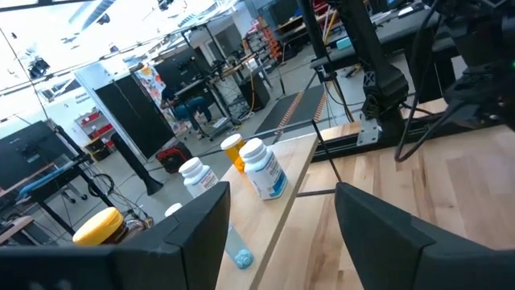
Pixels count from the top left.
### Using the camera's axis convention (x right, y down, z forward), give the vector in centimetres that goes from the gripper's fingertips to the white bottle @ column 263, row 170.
(-0.5, 1.3, 25.9)

